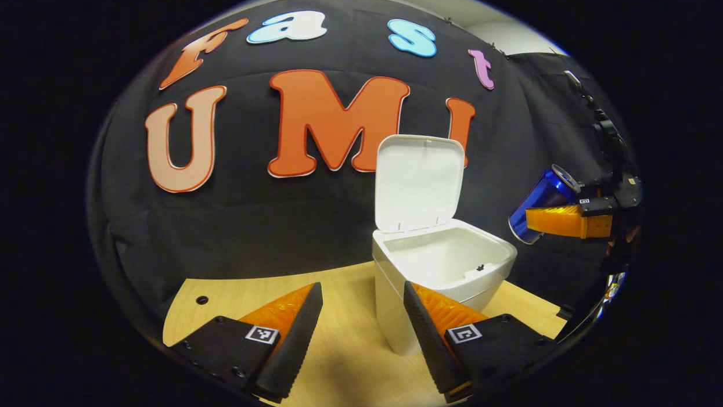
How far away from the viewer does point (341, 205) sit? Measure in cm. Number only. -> 52.7
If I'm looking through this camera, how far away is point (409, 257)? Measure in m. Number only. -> 0.381
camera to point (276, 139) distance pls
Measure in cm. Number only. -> 38.8
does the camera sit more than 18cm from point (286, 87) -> yes
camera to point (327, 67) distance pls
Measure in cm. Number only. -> 34.1
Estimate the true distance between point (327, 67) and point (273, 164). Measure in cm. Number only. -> 31.8
